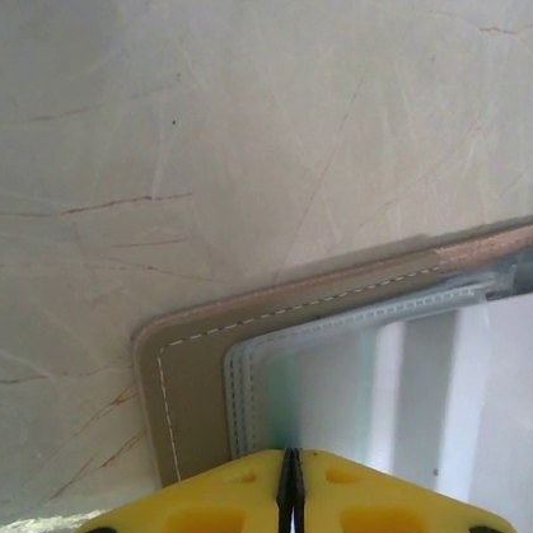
Q: Please report the left/right offset of the pale card at pixel (523, 387) from the gripper. Measure in cm.
A: I'd say 5.6 centimeters right.
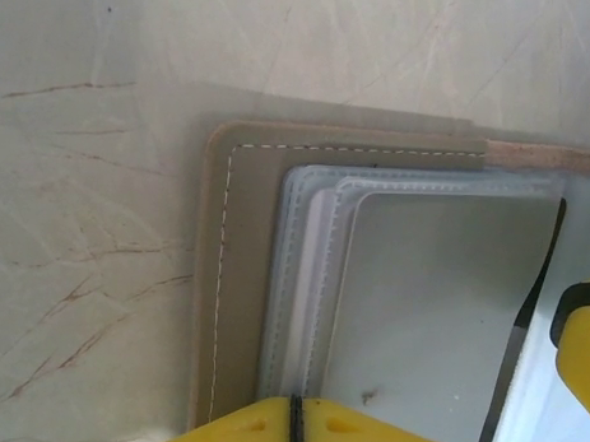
Q: Please report the left/right offset of the card holder at pixel (213, 274) from the gripper. Measure in cm.
A: I'd say 1.5 centimeters left.
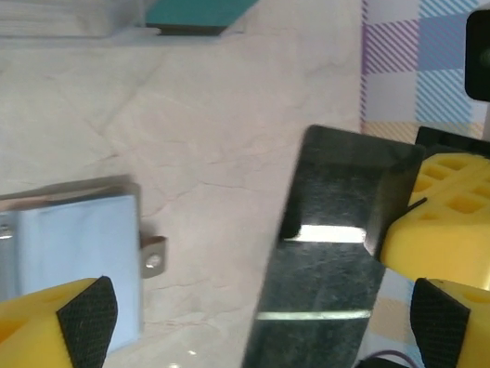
Q: Please report the left/right offset of the teal credit card at pixel (200, 8) from the gripper. Measure in cm.
A: I'd say 3.8 centimeters left.
